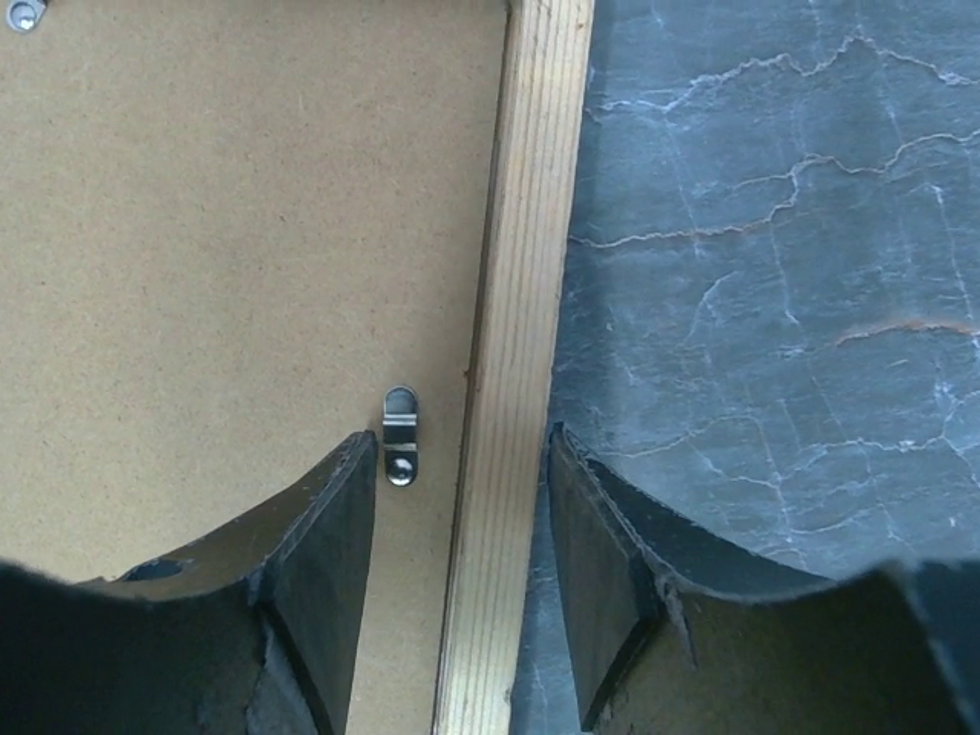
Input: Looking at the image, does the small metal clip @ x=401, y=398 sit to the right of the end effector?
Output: no
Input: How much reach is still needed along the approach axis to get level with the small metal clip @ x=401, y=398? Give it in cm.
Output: 1.4 centimetres
